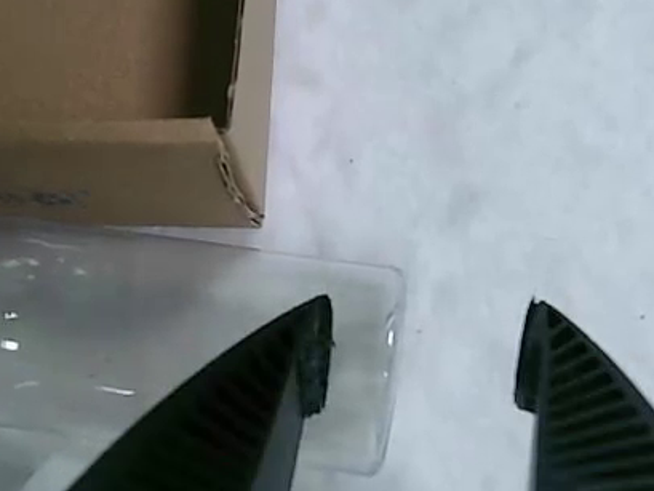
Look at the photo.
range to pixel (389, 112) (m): 0.18
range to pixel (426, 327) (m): 0.17
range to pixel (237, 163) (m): 0.14
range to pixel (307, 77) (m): 0.19
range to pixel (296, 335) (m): 0.13
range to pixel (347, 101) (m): 0.19
